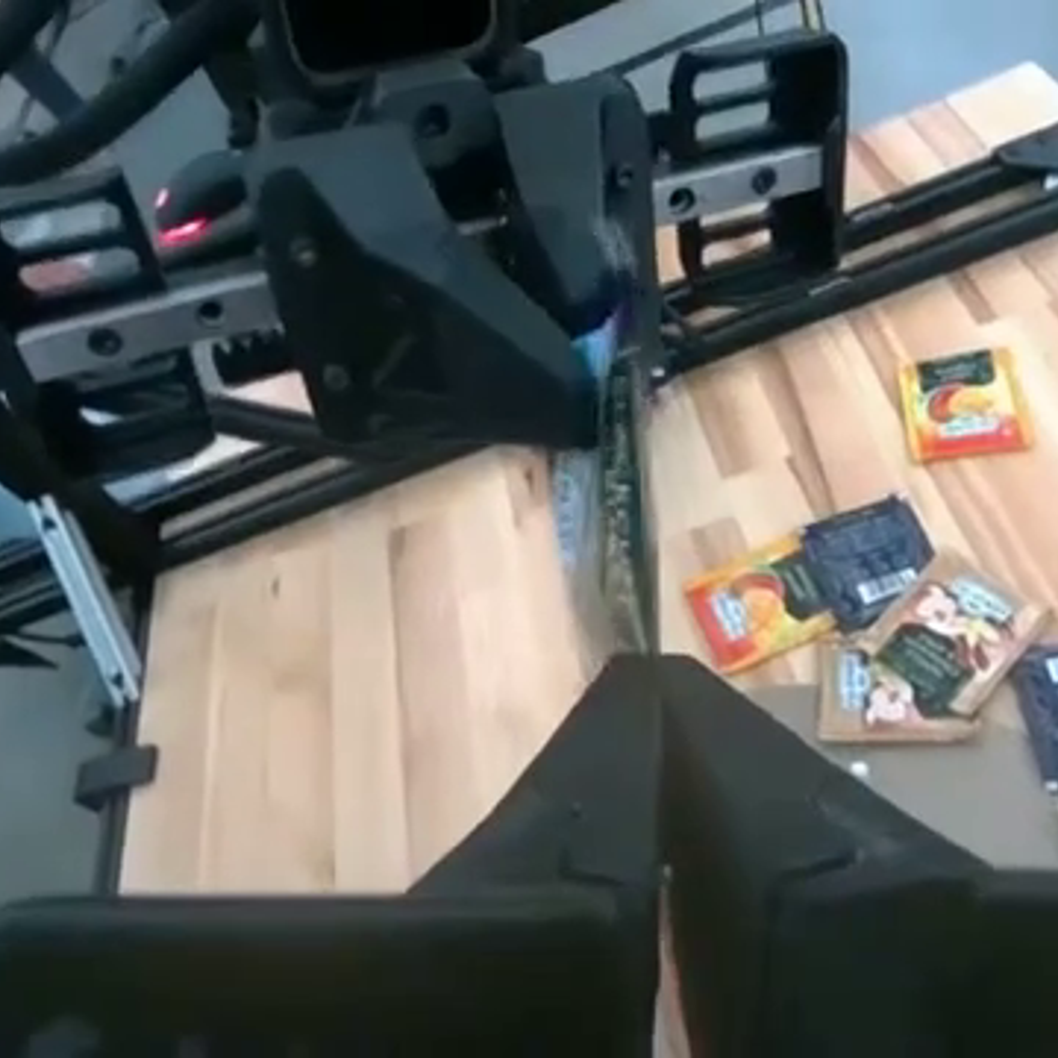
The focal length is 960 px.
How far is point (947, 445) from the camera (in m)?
0.555
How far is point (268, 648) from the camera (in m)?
0.649
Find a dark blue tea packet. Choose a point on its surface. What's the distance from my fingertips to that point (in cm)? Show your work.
Where the fingertips would meet: pixel (654, 696), depth ≈ 10.9 cm
Dark blue tea packet: pixel (868, 545), depth ≈ 53.1 cm
Forward = object depth − fingertip depth = 53.1 − 10.9 = 42.2 cm
Right of the fingertips ≈ 16.0 cm
Down from the fingertips ≈ -1.2 cm
Distance = √(forward² + right² + down²) = √(42.2² + 16.0² + (-1.2)²) = 45.1 cm
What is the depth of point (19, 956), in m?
0.034
